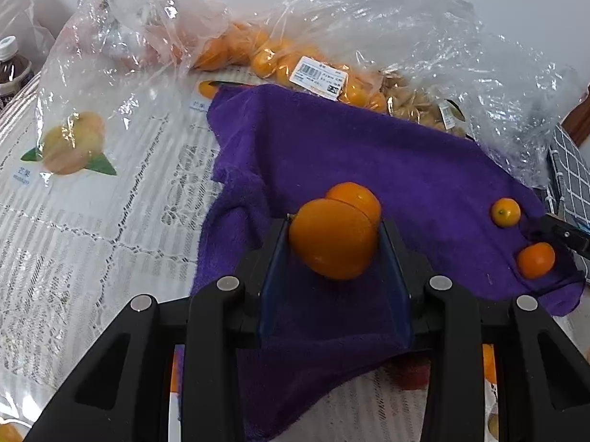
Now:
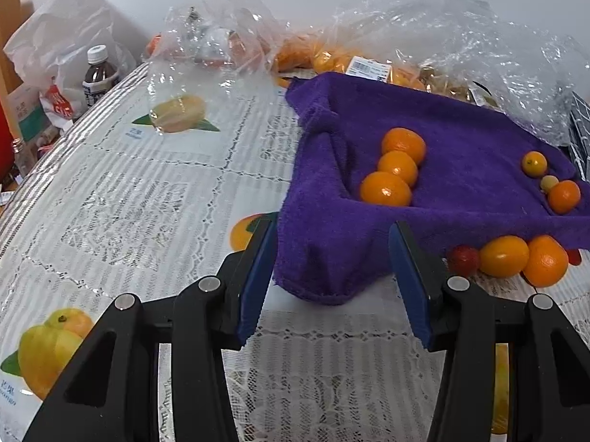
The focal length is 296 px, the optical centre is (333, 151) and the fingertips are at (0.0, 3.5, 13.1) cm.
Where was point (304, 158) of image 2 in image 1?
[210, 248]
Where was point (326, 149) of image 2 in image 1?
[239, 237]
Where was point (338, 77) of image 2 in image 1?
[276, 93]
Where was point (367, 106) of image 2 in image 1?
[310, 134]
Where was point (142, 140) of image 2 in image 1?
[29, 187]
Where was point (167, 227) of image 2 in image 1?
[58, 330]
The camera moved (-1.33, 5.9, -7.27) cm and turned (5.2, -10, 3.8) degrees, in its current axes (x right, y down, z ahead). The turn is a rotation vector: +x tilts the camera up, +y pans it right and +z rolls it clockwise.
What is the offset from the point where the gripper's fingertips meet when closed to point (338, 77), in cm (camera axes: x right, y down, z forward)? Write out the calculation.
Same point in image 1: (276, 93)
Lens distortion: small
Corrected for the turn = (276, 93) rotated by (-5.2, 10, -3.8) degrees = (326, 123)
Disparity in y = 123 − 77 = 46 px
Pixels from centre = 123 − 151 = -28 px
Depth = (focal length × move down − pixels from centre × move ahead) / disparity = (296 × 5.9 − (-28) × (-7.27)) / 46 = (1746.4 − 203.56) / 46 = 1542.84 / 46 = 33.5 cm
Right of the camera = (x − centre x) × depth / focal length = (338 − 333) × 33.5 / 296 = 0.6 cm
Down from the camera = (y − centre y) × depth / focal length = (77 − 151) × 33.5 / 296 = -8.4 cm
From the fingertips = (right, down, depth) − fingertips = (0.6, -8.4, 33.5) − (0.0, 3.5, 13.1) = (0.6, -11.9, 20.4) cm
Between the fingers? no
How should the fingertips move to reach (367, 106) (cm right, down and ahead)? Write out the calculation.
Same point in image 1: (310, 134)
Lens distortion: small
Corrected for the turn = (310, 134) rotated by (-5.2, 10, -3.8) degrees = (362, 161)
Disparity in y = 161 − 106 = 55 px
Pixels from centre = 161 − 151 = 10 px
Depth = (focal length × move down − pixels from centre × move ahead) / disparity = (296 × 5.9 − 10 × (-7.27)) / 55 = (1746.4 − (-72.7)) / 55 = 1819.1 / 55 = 33.1 cm
Right of the camera = (x − centre x) × depth / focal length = (367 − 333) × 33.1 / 296 = 3.8 cm
Down from the camera = (y − centre y) × depth / focal length = (106 − 151) × 33.1 / 296 = -5.0 cm
From the fingertips = (right, down, depth) − fingertips = (3.8, -5.0, 33.1) − (0.0, 3.5, 13.1) = (3.8, -8.5, 20.0) cm
Between the fingers? no
